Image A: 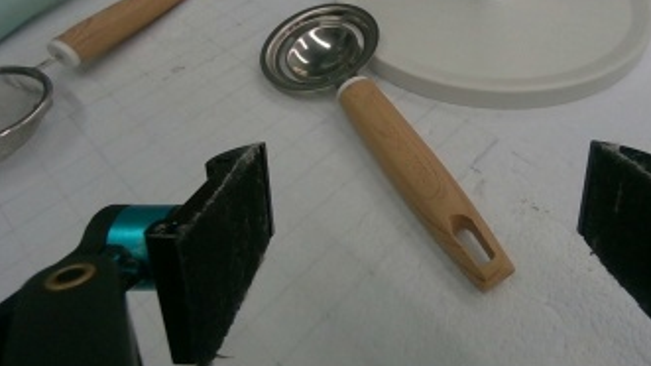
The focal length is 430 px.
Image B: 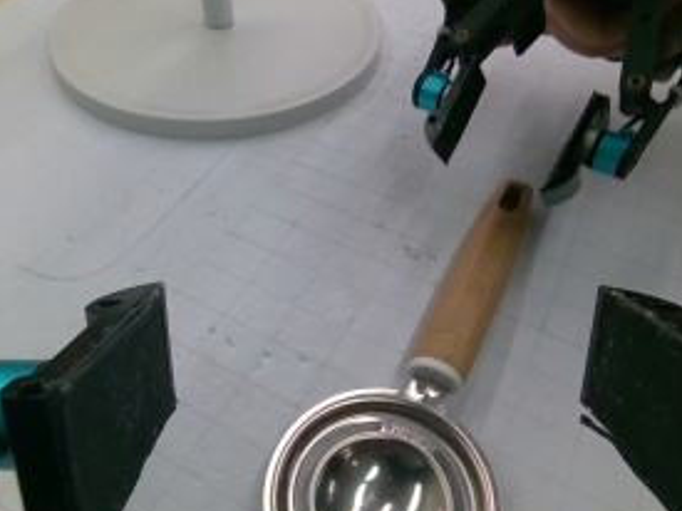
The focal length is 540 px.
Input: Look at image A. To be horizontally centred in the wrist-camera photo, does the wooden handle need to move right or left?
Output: left
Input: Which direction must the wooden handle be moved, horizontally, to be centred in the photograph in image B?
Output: left
